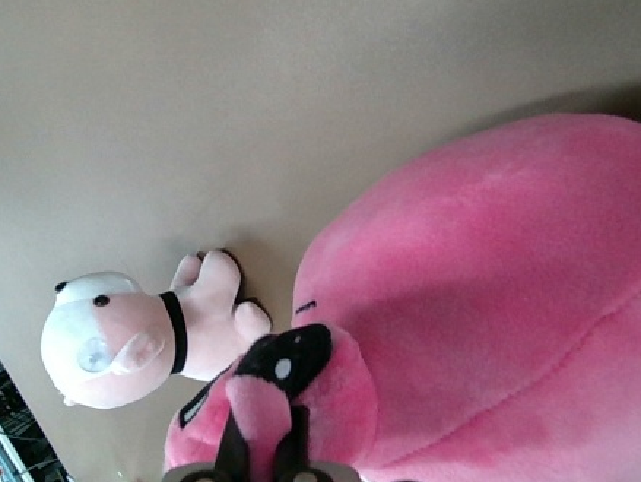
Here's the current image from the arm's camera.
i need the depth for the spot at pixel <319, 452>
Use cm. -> 14.2
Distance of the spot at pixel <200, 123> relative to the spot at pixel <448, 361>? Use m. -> 0.346
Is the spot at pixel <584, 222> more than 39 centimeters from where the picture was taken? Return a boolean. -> false
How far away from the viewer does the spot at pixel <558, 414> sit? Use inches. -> 6.4
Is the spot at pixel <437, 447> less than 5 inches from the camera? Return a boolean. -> false
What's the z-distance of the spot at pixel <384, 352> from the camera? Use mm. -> 168
